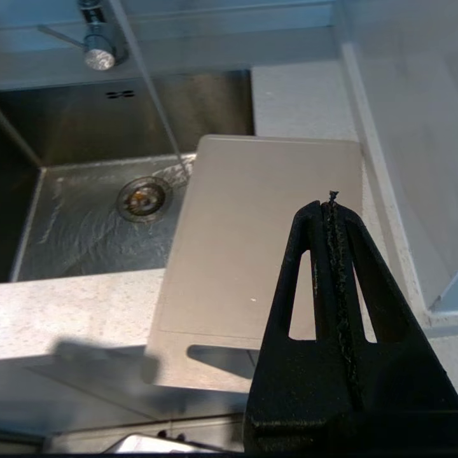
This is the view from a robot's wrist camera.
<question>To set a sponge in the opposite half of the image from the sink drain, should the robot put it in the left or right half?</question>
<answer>Right</answer>
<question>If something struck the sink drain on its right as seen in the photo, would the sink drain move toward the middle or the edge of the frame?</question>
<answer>The edge</answer>
